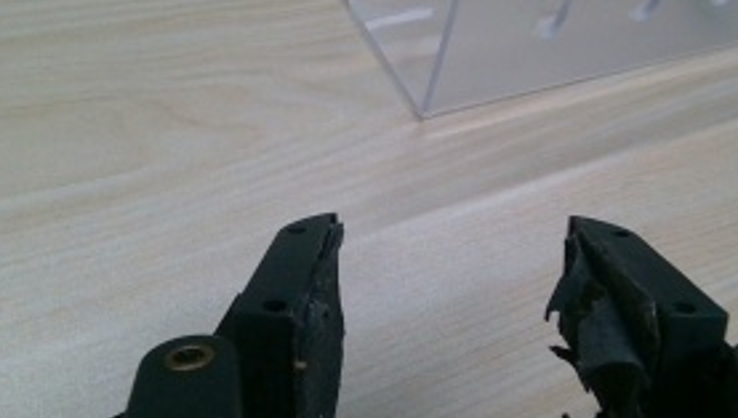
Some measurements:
[INFO] pixel (710, 105) to pixel (25, 294) straight line (centimetres): 23.2
[INFO] estimated depth of pixel (361, 201) (centimetres): 16.7
[INFO] lens-to-pixel (424, 115) distance (centimetres): 18.7
[INFO] proximity winner pixel (25, 294) vs pixel (483, 110): pixel (25, 294)
[INFO] distant one of pixel (73, 267), pixel (259, 363): pixel (73, 267)
